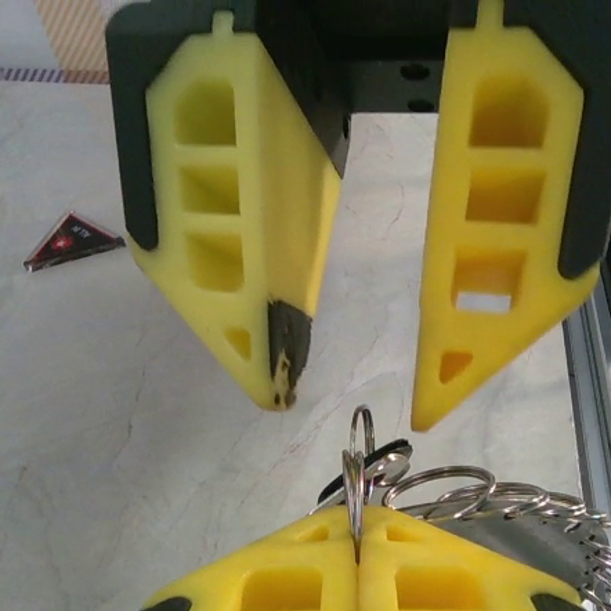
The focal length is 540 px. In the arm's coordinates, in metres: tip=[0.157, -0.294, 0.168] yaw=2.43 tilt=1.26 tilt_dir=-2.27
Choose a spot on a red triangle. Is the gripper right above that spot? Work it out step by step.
Red triangle: at (75, 238)
Going straight down, the gripper lands: below the picture
Offset right in the picture ≈ -0.215 m
Offset up in the picture ≈ 0.300 m
Picture right, in the arm's axes = (cos(yaw), sin(yaw)) = (cos(2.43), sin(2.43)) = (-0.757, 0.653)
Picture up, in the arm's axes = (-sin(yaw), cos(yaw)) = (-0.653, -0.757)
Move = offset right × picture right + offset up × picture up = -0.215 × (-0.757, 0.653) + 0.300 × (-0.653, -0.757) = (-0.033, -0.367) m
Goal = tip + move = (0.157, -0.294) + (-0.033, -0.367) = (0.124, -0.661) m
Length of the move = √((-0.033)² + (-0.367)²) = 0.368 m
Lined up (within 0.02 m)? 0.368 ≥ 0.02, so no
